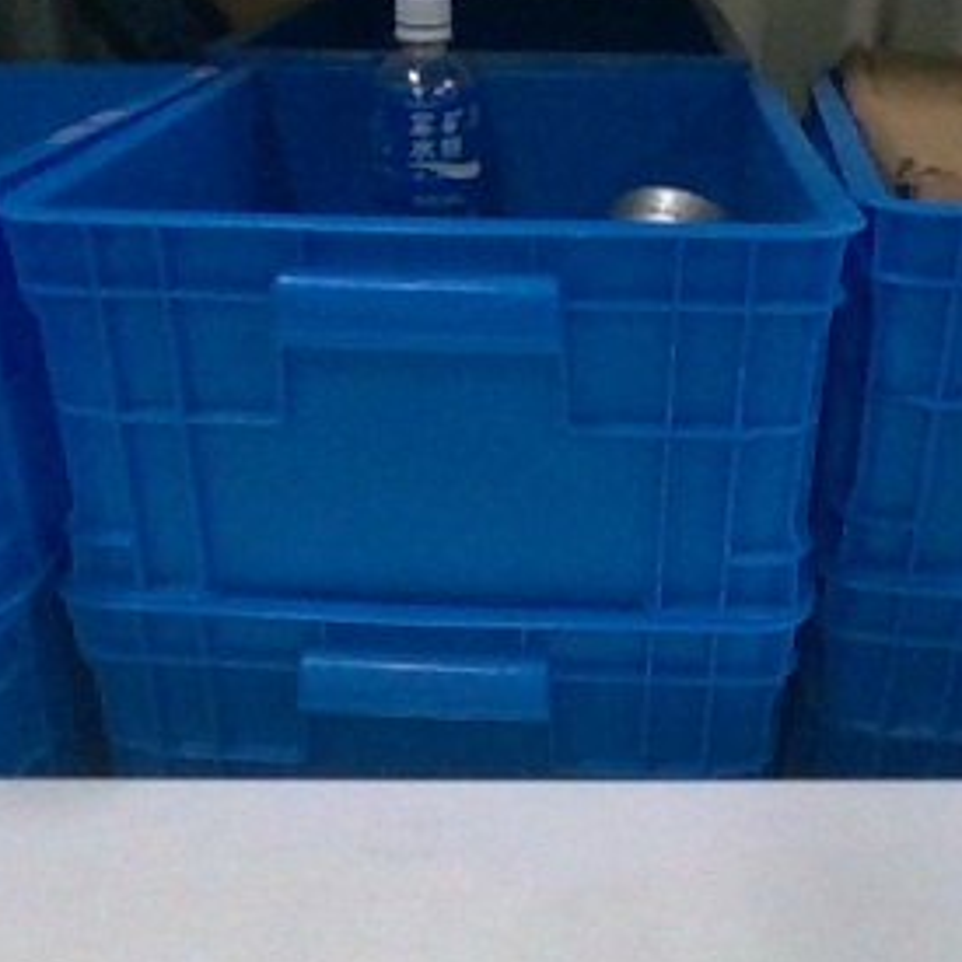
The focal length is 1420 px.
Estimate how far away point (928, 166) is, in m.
0.575
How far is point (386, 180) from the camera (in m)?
0.810
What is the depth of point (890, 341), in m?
0.562
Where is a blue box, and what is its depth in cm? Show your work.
Location: (533, 404)
Opposite edges: (47, 335), (823, 335)
Size in the image = 823 − 47 = 776 px
Physical size ≈ 29.0 cm
Depth = focal length × physical size / size in the image = 1420 × 29.0 / 776 = 53.1 cm
